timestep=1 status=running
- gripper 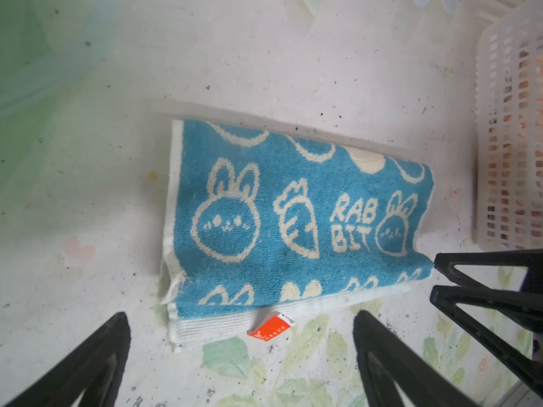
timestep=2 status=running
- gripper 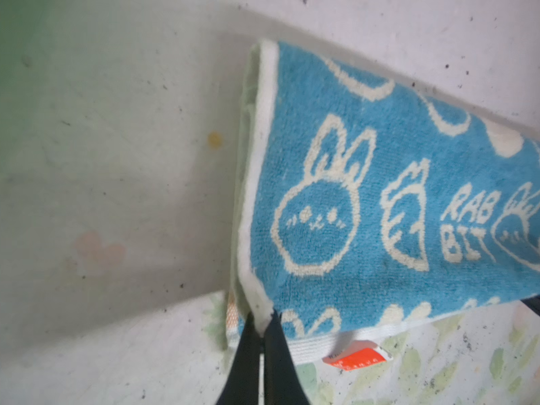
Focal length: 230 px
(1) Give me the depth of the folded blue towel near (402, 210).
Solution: about 12.5 cm
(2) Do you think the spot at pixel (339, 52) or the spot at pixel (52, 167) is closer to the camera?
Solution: the spot at pixel (52, 167)
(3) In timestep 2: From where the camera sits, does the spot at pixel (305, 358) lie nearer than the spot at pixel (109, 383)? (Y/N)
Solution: N
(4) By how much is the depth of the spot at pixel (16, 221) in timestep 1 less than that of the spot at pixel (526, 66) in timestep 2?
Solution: 6.8 cm
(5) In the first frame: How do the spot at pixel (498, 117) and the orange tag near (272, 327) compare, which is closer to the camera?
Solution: the orange tag near (272, 327)
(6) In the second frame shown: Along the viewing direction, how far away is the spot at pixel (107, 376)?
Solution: about 9.6 cm
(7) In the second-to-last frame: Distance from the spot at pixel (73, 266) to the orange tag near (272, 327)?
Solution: about 13.6 cm
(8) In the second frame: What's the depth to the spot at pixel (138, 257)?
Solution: about 9.1 cm
